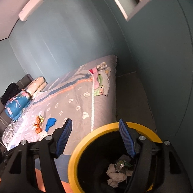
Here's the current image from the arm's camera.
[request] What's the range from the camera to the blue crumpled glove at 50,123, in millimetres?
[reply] 560 millimetres
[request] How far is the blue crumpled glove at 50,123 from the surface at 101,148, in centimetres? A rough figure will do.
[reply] 43 centimetres
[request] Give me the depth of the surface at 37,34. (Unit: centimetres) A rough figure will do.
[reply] 137 centimetres
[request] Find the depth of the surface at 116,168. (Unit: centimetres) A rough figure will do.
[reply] 29 centimetres
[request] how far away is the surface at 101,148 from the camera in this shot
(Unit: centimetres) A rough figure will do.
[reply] 29 centimetres
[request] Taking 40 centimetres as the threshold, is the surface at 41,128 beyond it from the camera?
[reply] yes
